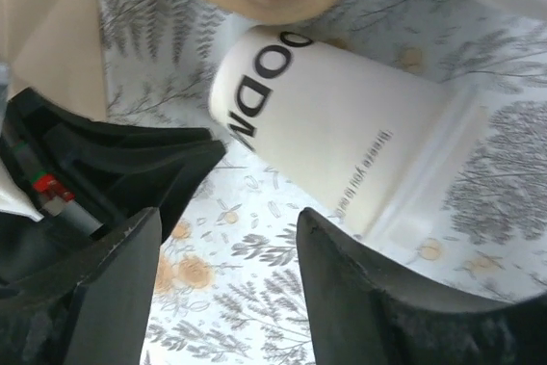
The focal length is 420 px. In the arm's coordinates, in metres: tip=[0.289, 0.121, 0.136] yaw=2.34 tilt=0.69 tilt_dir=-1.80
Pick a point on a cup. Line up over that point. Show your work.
Cup: pixel (337, 143)
Going straight down, the gripper lands at: (281, 162)
Gap right in the picture ~ 0.028 m
Gap up in the picture ~ 0.016 m
Picture right, in the arm's axes = (cos(yaw), sin(yaw)) = (cos(2.34), sin(2.34)) = (-0.696, 0.718)
Picture up, in the arm's axes = (-sin(yaw), cos(yaw)) = (-0.718, -0.696)
Move = gap right * picture right + gap up * picture up = 0.028 * (-0.696, 0.718) + 0.016 * (-0.718, -0.696) = (-0.031, 0.009) m
Target = tip + move = (0.289, 0.121) + (-0.031, 0.009) = (0.258, 0.130) m
Distance to move = sqrt((-0.031)**2 + 0.009**2) = 0.032 m
Lined up already (within 0.02 m)? 0.032 >= 0.02, so no
